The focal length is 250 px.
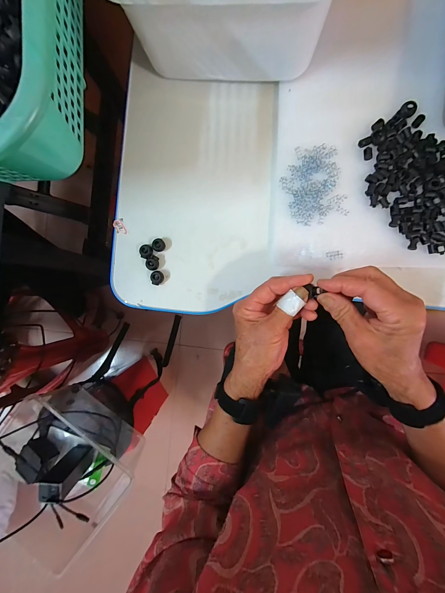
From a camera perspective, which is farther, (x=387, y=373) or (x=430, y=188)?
(x=430, y=188)

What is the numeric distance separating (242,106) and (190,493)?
20.06 inches

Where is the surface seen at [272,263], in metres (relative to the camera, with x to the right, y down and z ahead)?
(0.067, -0.045, 0.332)

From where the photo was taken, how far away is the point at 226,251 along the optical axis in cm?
34.0

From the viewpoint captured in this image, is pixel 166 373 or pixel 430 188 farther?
pixel 166 373

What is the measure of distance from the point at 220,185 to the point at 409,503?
1.314ft

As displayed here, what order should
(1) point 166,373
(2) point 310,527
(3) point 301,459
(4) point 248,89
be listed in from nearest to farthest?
(2) point 310,527 → (3) point 301,459 → (4) point 248,89 → (1) point 166,373

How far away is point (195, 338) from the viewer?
101.0cm

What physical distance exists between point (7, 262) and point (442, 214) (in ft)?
3.004

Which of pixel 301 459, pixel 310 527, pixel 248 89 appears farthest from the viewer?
pixel 248 89

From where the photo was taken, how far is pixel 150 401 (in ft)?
2.841

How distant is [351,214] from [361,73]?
0.594 feet

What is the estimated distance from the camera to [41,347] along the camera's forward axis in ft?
2.340

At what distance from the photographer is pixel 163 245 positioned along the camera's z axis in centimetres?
33.6

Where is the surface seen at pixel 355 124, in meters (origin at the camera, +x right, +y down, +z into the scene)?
(0.172, -0.223, 0.318)

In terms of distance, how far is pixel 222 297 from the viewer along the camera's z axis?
0.339 m

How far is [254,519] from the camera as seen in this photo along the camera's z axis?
230mm

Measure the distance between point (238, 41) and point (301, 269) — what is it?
264 millimetres

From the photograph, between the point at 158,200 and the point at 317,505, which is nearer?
the point at 317,505

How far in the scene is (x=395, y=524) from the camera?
0.211 meters

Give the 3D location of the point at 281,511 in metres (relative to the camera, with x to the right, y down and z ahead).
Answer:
(0.057, 0.211, 0.241)

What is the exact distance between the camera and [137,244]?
1.127 feet

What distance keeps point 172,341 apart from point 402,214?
0.868m
